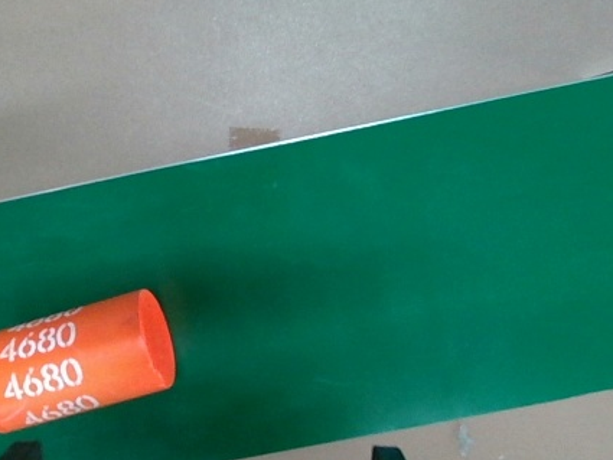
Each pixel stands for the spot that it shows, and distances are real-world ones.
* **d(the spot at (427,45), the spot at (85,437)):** 0.279 metres
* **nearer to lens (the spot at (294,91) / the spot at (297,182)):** The spot at (297,182)
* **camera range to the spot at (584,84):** 0.266 metres
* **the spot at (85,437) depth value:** 0.263 metres
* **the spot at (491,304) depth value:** 0.273 metres
